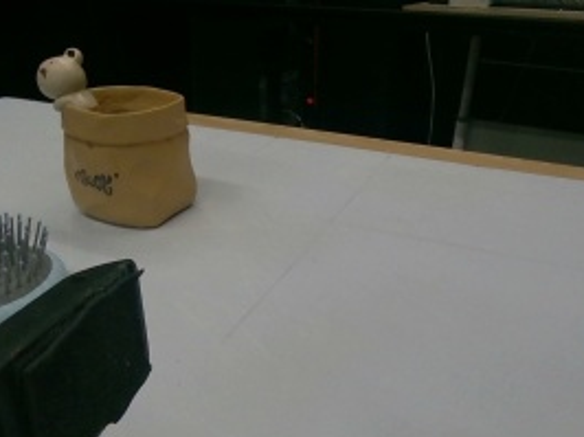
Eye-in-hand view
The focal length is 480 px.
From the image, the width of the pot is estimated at three inches.
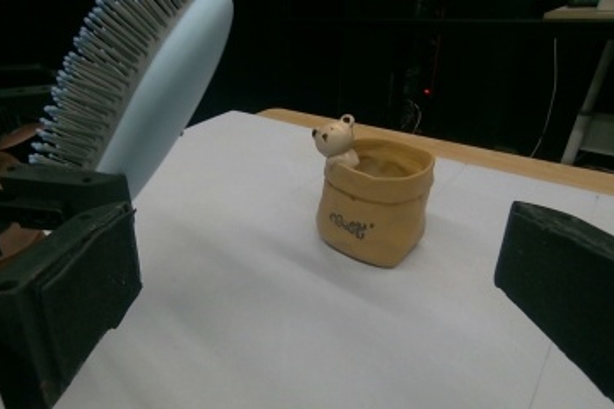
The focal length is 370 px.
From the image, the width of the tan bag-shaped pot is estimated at three inches.
